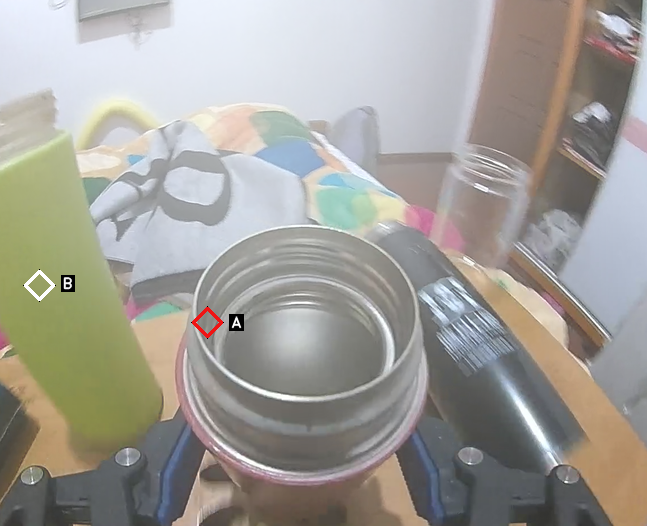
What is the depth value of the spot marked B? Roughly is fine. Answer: 10 centimetres
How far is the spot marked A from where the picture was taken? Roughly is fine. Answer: 8 centimetres
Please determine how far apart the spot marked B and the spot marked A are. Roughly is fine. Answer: 8 centimetres
